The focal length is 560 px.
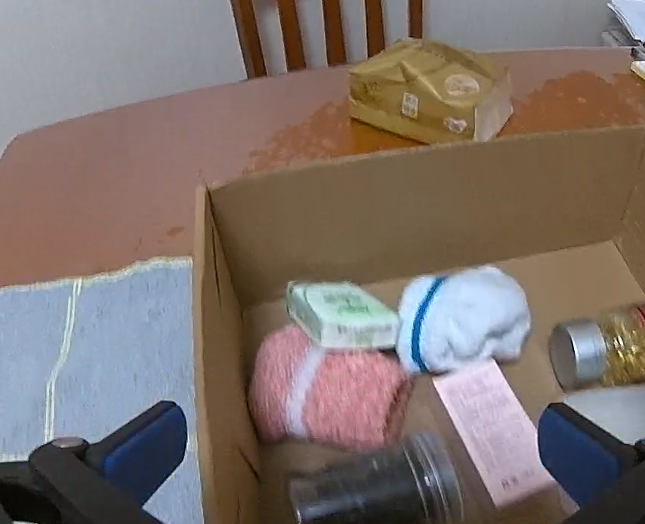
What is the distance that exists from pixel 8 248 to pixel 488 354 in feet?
1.320

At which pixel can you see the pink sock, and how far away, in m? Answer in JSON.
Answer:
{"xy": [328, 395], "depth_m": 0.281}

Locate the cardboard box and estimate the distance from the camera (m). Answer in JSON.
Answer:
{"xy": [430, 190], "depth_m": 0.321}

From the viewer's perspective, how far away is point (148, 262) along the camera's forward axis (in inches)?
15.94

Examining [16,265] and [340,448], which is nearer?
[340,448]

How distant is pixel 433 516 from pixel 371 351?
0.102m

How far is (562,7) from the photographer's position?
1.086 m

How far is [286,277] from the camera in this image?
0.355 meters

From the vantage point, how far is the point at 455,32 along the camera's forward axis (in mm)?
1109

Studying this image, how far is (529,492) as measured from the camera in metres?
0.239

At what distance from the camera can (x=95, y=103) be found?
1086mm

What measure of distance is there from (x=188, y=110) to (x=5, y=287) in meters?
0.266

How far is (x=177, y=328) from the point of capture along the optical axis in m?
0.359

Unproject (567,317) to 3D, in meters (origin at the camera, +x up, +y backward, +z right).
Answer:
(-0.036, -0.340, 0.159)

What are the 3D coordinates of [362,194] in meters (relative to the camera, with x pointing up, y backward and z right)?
(0.038, -0.316, 0.022)

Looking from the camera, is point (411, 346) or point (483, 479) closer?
point (483, 479)

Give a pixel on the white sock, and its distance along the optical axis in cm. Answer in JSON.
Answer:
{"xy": [464, 323], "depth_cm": 29.1}

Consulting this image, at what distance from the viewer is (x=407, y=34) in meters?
1.069

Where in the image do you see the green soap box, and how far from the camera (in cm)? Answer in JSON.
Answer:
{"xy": [344, 313], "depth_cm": 29.7}

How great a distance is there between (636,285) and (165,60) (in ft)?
3.217

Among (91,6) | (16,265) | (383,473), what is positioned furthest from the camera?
(91,6)
